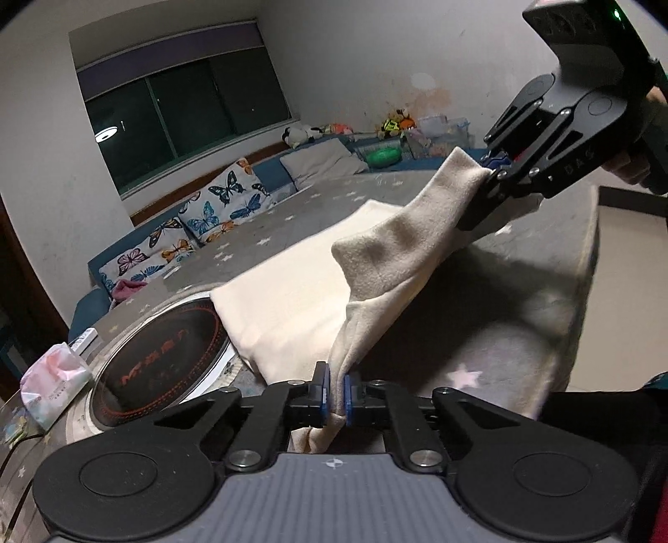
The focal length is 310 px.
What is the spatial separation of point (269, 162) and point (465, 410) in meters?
2.366

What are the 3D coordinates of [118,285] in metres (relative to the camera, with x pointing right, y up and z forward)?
(-1.193, 0.046, 1.398)

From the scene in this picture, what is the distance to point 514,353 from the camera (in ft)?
0.580

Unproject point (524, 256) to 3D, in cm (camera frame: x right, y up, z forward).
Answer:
(17.8, 3.5, 25.3)

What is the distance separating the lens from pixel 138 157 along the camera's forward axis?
2.139 meters

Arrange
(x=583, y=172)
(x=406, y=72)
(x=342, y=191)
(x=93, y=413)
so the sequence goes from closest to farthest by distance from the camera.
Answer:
(x=583, y=172) → (x=93, y=413) → (x=342, y=191) → (x=406, y=72)

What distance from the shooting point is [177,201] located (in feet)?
6.726

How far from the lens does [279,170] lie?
220.5 cm

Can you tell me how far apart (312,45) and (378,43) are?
2.546ft

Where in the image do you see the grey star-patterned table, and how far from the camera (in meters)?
(501,334), 0.192 meters

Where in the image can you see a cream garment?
(292, 305)

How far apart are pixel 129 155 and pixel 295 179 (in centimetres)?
155.4

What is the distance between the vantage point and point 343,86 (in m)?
2.392

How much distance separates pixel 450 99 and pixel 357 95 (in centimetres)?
89.9

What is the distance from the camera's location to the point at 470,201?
7.00 inches

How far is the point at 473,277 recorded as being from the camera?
10.04 inches

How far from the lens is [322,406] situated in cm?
10.7

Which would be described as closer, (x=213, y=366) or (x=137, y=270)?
(x=213, y=366)

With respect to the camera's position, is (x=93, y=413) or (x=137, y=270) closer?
(x=93, y=413)
